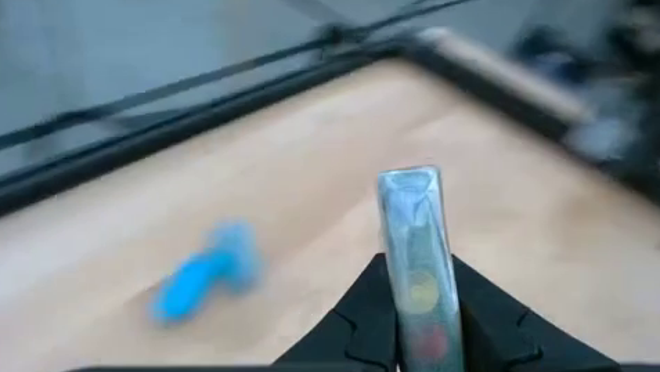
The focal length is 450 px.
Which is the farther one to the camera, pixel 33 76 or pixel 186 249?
pixel 33 76

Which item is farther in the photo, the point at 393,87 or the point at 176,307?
the point at 393,87

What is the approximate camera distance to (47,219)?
0.34 meters

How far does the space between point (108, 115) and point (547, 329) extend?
6.462 ft

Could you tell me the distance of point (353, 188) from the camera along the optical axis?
17.02 inches

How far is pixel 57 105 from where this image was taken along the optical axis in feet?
5.80

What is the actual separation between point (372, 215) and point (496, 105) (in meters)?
0.30

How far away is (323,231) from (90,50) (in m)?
2.11

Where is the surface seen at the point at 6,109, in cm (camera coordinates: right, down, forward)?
(-114.9, -27.1, 169.8)

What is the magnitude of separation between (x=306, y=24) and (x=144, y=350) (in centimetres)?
275.8

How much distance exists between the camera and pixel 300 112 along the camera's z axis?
0.51 m

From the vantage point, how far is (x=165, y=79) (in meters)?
2.04

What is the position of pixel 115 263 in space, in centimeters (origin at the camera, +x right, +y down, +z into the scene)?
(-14.8, 5.4, 32.3)

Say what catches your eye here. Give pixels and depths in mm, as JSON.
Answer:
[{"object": "block", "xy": [415, 277], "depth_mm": 78}]

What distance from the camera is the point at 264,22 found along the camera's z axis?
2699 millimetres

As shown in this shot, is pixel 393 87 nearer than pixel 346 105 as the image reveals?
No

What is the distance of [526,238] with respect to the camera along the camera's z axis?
1.410 feet

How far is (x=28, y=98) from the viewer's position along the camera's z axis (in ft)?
5.80
